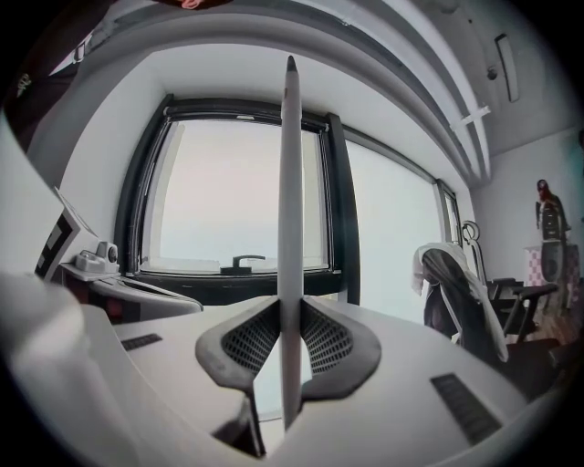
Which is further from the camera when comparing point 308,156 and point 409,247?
point 409,247

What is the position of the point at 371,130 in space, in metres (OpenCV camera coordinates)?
(0.513, -0.658, 0.705)

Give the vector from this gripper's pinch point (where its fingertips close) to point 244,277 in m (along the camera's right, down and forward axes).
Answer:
(-0.162, 0.106, 0.344)

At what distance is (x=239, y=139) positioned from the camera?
55.7 centimetres

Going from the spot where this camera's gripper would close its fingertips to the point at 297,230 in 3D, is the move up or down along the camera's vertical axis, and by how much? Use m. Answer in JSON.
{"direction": "up", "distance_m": 0.054}

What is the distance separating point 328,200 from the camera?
0.589 metres

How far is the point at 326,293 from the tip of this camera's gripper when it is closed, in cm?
48.9

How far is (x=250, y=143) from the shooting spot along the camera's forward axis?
0.573 m

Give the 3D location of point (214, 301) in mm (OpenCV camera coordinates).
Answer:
(-267, 239, 408)

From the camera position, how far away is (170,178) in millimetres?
450

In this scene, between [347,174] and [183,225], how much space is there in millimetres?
725

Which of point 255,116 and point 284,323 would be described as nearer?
point 284,323

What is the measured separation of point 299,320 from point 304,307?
0.046 ft

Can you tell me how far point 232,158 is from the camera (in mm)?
541

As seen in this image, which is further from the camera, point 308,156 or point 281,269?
point 308,156

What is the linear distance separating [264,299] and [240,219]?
1.593 ft

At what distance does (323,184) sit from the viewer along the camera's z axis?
0.619 m

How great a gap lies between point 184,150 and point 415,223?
1587 millimetres

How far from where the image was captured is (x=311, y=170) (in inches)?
25.59

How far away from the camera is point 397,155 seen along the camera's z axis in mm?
853

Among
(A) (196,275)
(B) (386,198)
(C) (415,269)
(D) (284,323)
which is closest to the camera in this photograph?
(D) (284,323)

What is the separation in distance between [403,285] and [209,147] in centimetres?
141.5

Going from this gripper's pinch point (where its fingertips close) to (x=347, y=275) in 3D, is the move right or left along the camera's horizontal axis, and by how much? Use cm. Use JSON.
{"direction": "right", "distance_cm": 22.6}

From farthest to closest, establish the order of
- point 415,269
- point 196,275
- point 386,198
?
1. point 386,198
2. point 415,269
3. point 196,275

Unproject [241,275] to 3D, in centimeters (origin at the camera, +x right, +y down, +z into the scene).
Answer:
(-18.1, 15.5, 45.7)

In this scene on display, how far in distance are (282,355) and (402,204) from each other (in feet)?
3.909

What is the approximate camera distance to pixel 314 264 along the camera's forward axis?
604 mm
